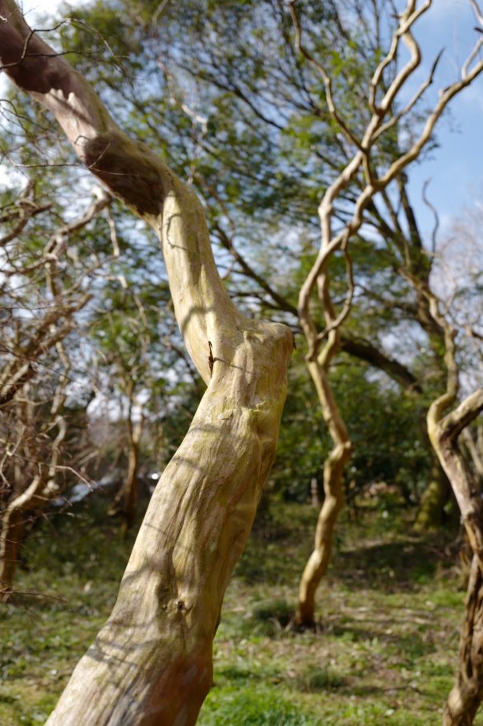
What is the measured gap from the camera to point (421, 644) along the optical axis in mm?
6071

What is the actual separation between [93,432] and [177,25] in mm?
6432

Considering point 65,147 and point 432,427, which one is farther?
point 65,147

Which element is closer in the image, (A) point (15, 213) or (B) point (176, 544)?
(B) point (176, 544)

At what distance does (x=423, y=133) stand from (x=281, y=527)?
727 cm

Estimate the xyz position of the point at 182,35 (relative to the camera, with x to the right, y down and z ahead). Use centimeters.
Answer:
(-92, -514, 1034)

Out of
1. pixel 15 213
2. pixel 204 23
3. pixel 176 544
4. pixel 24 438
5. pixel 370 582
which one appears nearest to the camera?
pixel 176 544

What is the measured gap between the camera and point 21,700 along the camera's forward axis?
14.4 ft

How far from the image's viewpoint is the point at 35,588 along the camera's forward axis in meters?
6.97

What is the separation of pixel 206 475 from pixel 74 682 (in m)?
0.61

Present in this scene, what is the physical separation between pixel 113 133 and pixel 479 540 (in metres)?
2.95

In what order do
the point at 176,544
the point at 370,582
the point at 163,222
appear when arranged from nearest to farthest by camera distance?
the point at 176,544 < the point at 163,222 < the point at 370,582

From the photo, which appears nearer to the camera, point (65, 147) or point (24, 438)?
point (24, 438)

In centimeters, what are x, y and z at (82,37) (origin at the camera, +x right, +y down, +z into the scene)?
(-212, -432, 875)

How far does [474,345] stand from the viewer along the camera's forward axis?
9.71m

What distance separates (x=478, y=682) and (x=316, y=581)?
276cm

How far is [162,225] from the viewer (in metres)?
2.66

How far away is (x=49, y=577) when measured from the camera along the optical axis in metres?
8.09

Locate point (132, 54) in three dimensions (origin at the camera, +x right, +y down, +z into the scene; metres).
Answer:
(-1.61, -4.54, 9.69)

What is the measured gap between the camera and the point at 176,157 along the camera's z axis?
9605 millimetres

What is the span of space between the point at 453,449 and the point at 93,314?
209 inches

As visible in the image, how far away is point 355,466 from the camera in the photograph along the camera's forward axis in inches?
442

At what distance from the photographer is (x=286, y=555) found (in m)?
9.69
